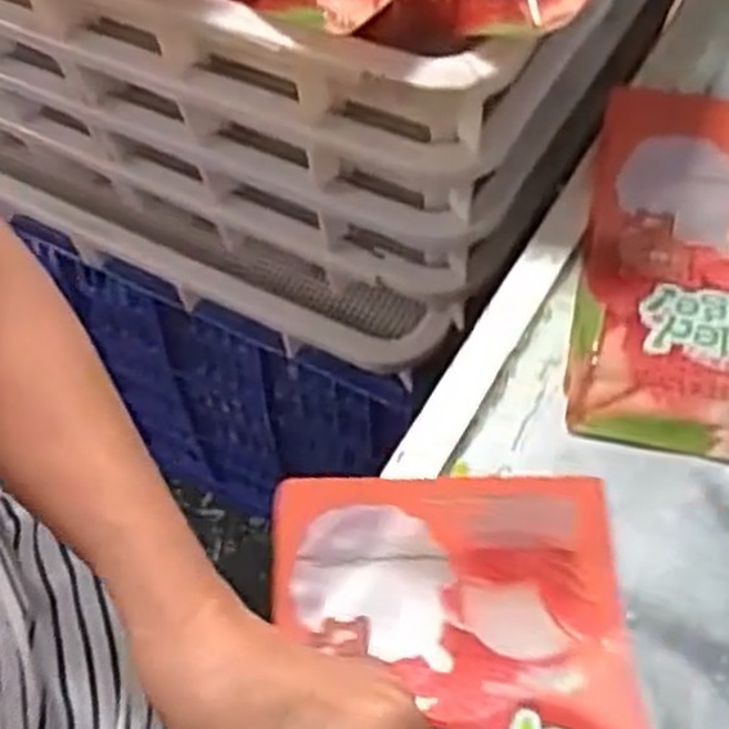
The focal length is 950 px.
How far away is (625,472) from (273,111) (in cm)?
30.3

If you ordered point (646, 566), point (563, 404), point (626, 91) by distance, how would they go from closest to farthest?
point (646, 566) → point (563, 404) → point (626, 91)

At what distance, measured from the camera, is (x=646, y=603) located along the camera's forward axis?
42.8 cm

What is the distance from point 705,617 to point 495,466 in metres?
0.117

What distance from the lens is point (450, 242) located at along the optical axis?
615 mm

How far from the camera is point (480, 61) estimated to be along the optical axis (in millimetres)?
493

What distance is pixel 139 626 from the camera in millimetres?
319

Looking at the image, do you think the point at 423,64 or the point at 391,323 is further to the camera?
the point at 391,323

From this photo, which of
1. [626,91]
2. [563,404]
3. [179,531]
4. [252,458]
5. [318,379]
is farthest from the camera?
[252,458]

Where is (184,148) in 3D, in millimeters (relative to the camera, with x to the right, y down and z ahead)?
(-127, -152, 673)

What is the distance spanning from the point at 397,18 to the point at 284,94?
3.89 inches

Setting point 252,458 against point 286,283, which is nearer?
point 286,283

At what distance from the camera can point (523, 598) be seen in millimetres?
432

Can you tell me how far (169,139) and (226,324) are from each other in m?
0.176

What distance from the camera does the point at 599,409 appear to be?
1.579 ft

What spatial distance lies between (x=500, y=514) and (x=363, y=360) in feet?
0.918

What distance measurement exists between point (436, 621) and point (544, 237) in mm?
234

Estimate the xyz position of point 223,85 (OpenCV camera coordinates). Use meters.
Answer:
(-0.089, -0.174, 0.597)

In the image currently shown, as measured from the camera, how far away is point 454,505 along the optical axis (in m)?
0.450

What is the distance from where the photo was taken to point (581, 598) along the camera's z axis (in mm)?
429

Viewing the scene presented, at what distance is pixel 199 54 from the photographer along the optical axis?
23.67 inches

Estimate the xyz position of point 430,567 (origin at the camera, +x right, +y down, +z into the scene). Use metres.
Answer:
(0.030, 0.095, 0.440)
